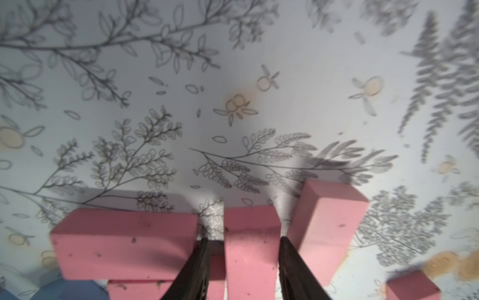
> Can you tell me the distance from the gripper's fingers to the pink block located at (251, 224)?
The pink block located at (251, 224) lies roughly 0.8 inches from the fingertips.
